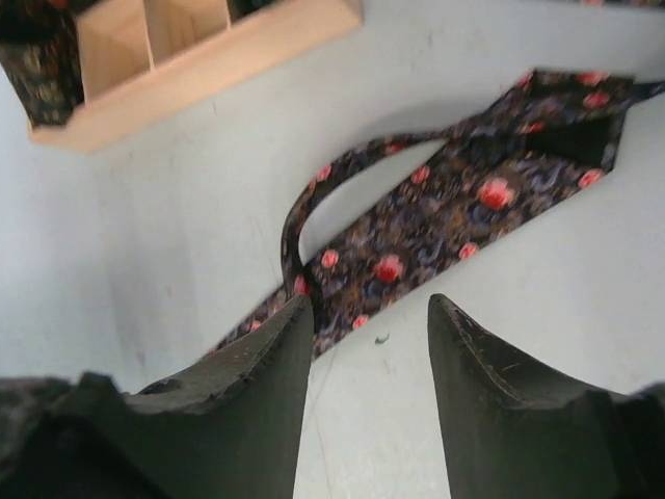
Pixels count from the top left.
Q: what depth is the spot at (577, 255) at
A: About 0.257 metres
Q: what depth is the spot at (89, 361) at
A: About 0.456 metres
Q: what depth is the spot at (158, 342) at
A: About 0.414 metres
